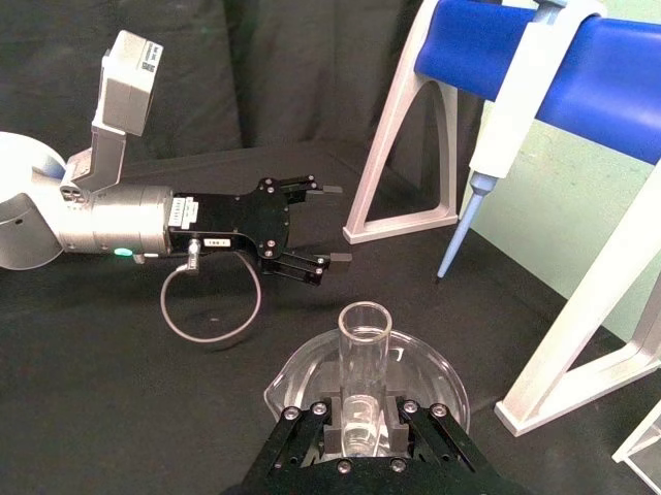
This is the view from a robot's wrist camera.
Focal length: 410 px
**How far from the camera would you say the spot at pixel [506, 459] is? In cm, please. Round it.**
30 centimetres

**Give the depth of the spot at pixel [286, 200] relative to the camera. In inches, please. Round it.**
14 inches

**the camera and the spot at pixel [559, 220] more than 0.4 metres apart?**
yep

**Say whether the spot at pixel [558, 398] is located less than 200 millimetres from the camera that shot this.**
nope

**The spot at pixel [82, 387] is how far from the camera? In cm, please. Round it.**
33 centimetres

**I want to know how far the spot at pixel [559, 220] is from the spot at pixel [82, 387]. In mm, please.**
784 millimetres

